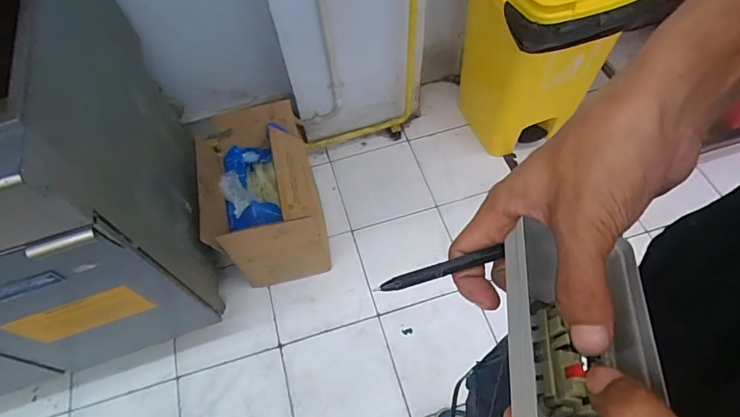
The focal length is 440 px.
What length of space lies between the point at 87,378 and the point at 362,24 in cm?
129.9

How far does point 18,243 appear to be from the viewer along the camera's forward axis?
2.171 ft

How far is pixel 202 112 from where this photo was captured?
154.7cm

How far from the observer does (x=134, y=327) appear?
103.7cm

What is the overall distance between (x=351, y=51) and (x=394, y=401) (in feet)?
3.410

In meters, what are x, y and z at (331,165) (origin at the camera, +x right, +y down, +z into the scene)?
(-0.140, -0.155, 1.595)

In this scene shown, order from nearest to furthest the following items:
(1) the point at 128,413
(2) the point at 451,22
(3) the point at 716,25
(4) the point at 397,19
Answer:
(3) the point at 716,25, (1) the point at 128,413, (4) the point at 397,19, (2) the point at 451,22

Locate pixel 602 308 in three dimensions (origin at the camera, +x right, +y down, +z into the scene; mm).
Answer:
(95, 41, 182)

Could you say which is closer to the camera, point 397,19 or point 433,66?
point 397,19

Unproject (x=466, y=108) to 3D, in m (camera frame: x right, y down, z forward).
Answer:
(0.316, -0.329, 1.457)

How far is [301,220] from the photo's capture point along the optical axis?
1.120 metres

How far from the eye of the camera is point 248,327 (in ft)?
4.328

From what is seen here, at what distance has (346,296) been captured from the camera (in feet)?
4.428

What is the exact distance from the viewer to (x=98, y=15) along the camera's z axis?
1.020 m

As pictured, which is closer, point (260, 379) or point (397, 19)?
point (260, 379)

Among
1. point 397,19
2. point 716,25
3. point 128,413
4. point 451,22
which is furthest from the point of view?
point 451,22

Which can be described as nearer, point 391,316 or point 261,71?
point 391,316

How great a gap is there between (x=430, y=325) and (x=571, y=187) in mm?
1127

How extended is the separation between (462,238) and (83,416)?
1387 millimetres

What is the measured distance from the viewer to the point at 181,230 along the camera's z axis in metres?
1.050

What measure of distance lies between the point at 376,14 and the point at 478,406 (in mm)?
1146

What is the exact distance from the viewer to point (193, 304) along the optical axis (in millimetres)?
1048

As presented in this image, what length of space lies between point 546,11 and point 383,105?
0.676m
